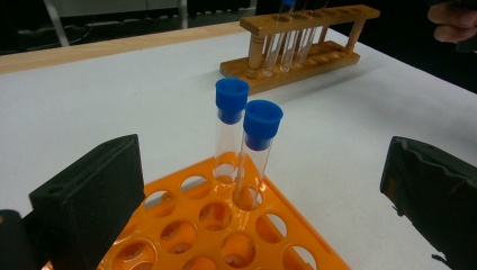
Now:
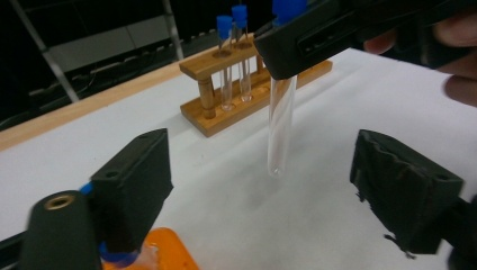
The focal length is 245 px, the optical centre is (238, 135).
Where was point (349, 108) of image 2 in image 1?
[374, 97]
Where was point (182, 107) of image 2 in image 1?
[223, 64]
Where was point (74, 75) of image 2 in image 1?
[67, 24]
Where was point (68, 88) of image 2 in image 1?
[61, 35]
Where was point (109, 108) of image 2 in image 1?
[144, 52]
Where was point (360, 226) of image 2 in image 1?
hidden
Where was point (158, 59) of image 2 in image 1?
[160, 27]
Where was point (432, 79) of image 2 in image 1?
[445, 88]
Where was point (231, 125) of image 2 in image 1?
[268, 90]
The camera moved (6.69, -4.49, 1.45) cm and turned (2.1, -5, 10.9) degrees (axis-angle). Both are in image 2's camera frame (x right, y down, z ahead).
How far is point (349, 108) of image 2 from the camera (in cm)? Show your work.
In image 1: (374, 97)
Lens distortion: small
With the camera's turn undone = (374, 97) rotated by (-2.1, 5, -10.9) degrees = (393, 76)
Disparity in x = 393 - 349 = 44 px
Pixels from centre = 393 - 238 = 155 px
Depth = (focal length × move right - pixels from centre × move ahead) / disparity = (245 × 6.69 - 155 × 1.45) / 44 = (1639.05 - 224.75) / 44 = 1414.3 / 44 = 32.1 cm
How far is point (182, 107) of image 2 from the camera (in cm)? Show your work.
In image 1: (223, 64)
Lens distortion: small
With the camera's turn undone = (223, 64) rotated by (-2.1, 5, -10.9) degrees = (232, 76)
Disparity in x = 232 - 182 = 50 px
Pixels from centre = 232 - 238 = -6 px
Depth = (focal length × move right - pixels from centre × move ahead) / disparity = (245 × 6.69 - (-6) × 1.45) / 50 = (1639.05 - (-8.7)) / 50 = 1647.75 / 50 = 33.0 cm
